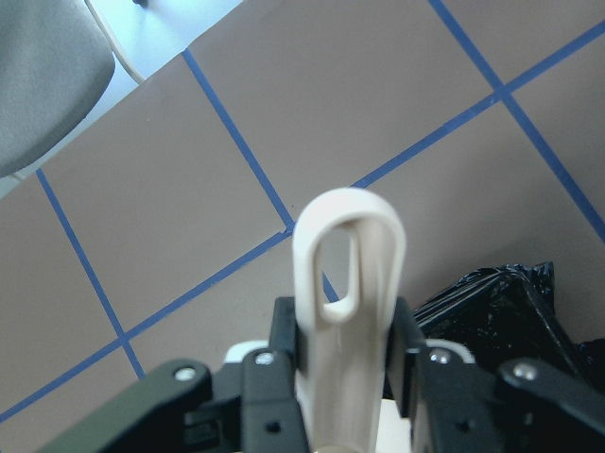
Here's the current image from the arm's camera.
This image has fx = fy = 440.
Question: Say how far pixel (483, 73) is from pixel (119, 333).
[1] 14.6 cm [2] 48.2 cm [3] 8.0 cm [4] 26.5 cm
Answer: [2] 48.2 cm

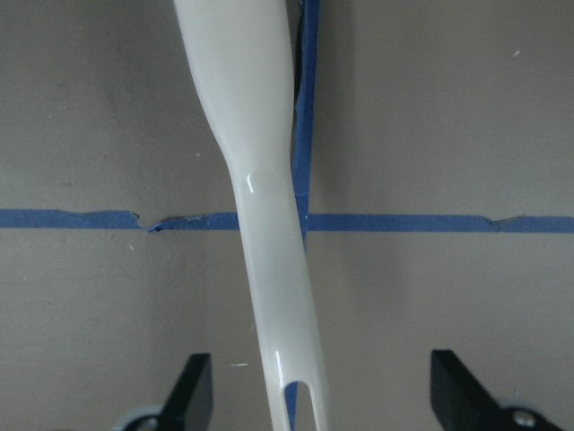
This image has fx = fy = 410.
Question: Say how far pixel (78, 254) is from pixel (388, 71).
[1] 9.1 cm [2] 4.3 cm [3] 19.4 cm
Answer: [3] 19.4 cm

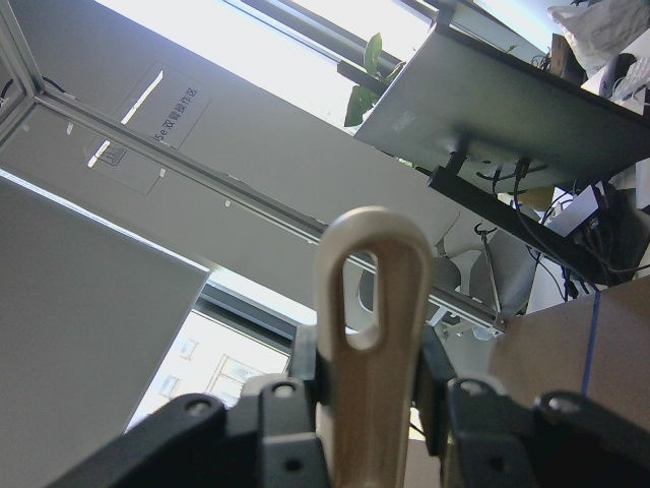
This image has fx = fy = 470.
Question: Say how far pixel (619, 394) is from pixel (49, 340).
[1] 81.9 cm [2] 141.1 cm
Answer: [2] 141.1 cm

